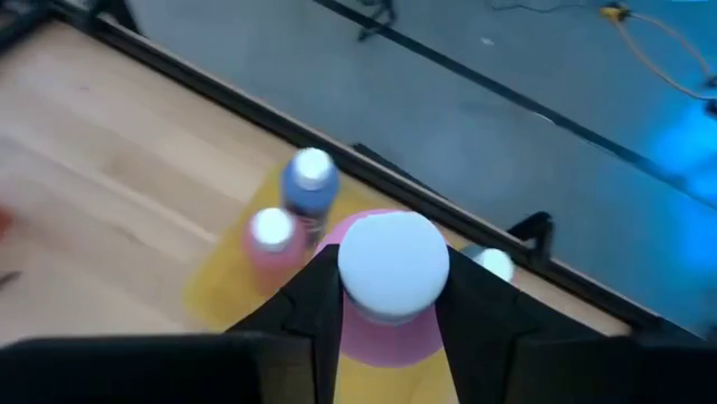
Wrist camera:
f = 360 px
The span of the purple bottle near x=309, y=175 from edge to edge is 4.3 cm.
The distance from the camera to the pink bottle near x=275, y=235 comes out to 25.3 cm.
